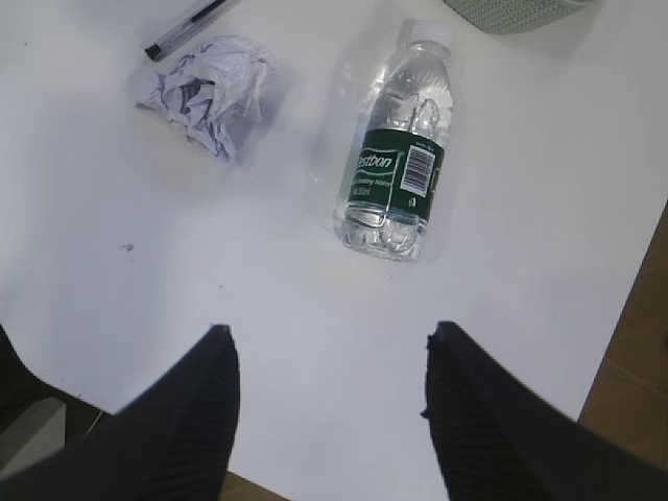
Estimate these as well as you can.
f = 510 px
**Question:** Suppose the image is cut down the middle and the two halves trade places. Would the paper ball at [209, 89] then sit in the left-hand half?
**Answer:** no

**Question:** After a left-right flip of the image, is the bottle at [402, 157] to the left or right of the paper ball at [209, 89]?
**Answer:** left

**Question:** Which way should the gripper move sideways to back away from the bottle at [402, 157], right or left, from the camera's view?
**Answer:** left

